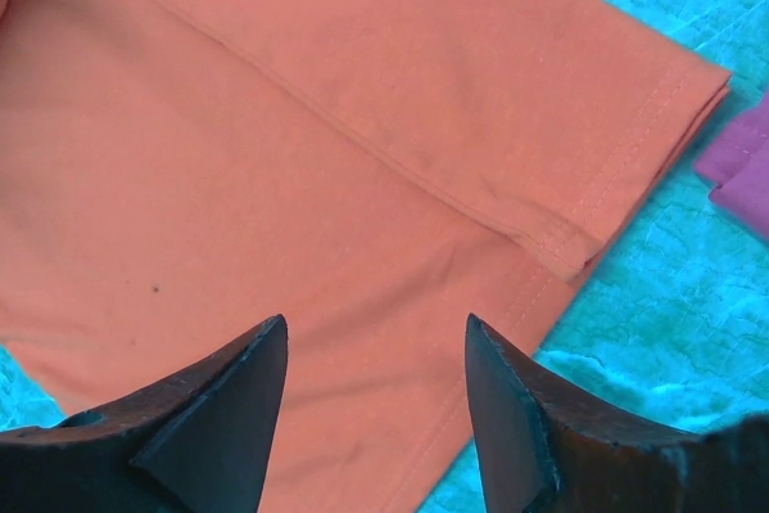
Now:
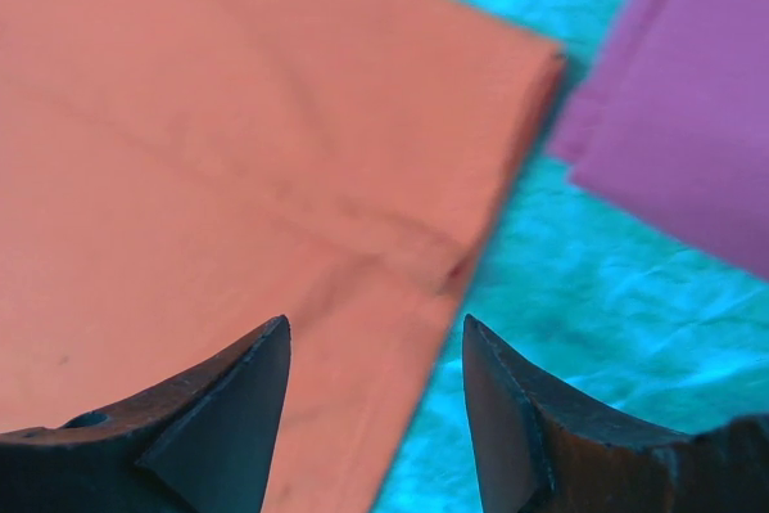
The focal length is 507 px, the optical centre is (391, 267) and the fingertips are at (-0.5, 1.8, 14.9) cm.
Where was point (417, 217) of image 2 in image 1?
[555, 210]
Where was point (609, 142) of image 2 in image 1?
[768, 165]
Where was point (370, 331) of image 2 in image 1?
[479, 309]
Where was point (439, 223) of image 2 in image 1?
[577, 217]
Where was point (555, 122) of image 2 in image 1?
[706, 145]
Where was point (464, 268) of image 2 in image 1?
[590, 263]
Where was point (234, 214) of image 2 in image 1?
[368, 177]
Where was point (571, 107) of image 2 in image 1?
[725, 133]
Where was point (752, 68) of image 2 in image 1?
out of view
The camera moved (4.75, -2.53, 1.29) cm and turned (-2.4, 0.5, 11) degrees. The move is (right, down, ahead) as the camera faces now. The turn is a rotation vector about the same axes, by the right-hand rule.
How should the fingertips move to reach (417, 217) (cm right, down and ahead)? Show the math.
Match in image 1: (555, 210)
Lens distortion: small
With the camera's turn undone = (555, 210) rotated by (2.4, -0.5, -11) degrees = (535, 159)
Disparity in x = 535 − 417 = 118 px
Pixels from centre = 535 − 391 = 144 px
Depth = (focal length × move right − pixels from centre × move ahead) ÷ disparity = (507 × 4.75 − 144 × 1.29) ÷ 118 = (2408.25 − 185.76) ÷ 118 = 2222.49 ÷ 118 = 18.8 cm
Right of the camera = (x − centre x) × depth ÷ focal length = (417 − 391) × 18.8 ÷ 507 = 1.0 cm
Down from the camera = (y − centre y) × depth ÷ focal length = (217 − 267) × 18.8 ÷ 507 = -1.9 cm
From the fingertips = (right, down, depth) − fingertips = (1.0, -1.9, 18.8) − (-0.5, 1.8, 14.9) = (1.5, -3.7, 3.9) cm
Would closing now pinch that exact spot? no
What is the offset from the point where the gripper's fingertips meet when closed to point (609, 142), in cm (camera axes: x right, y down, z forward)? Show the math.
Match in image 1: (768, 165)
Lens distortion: small
With the camera's turn undone = (768, 165) rotated by (2.4, -0.5, -11) degrees = (737, 73)
Disparity in x = 737 − 609 = 128 px
Pixels from centre = 737 − 391 = 346 px
Depth = (focal length × move right − pixels from centre × move ahead) ÷ disparity = (507 × 4.75 − 346 × 1.29) ÷ 128 = (2408.25 − 446.34) ÷ 128 = 1961.91 ÷ 128 = 15.3 cm
Right of the camera = (x − centre x) × depth ÷ focal length = (609 − 391) × 15.3 ÷ 507 = 6.6 cm
Down from the camera = (y − centre y) × depth ÷ focal length = (142 − 267) × 15.3 ÷ 507 = -3.8 cm
From the fingertips = (right, down, depth) − fingertips = (6.6, -3.8, 15.3) − (-0.5, 1.8, 14.9) = (7.1, -5.6, 0.4) cm
Would closing now pinch that exact spot? no
